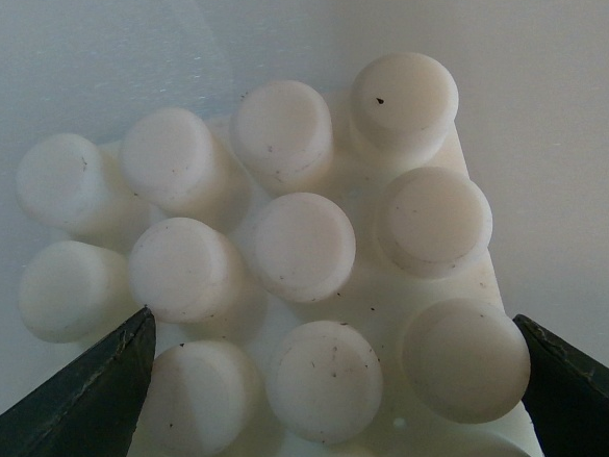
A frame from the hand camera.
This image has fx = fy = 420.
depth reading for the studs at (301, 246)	9.3 centimetres.
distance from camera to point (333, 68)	13.5 centimetres.
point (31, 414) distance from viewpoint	6.4 centimetres.
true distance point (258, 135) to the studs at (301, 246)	2.9 centimetres.
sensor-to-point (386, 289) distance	10.4 centimetres.
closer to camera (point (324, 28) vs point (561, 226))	Point (561, 226).
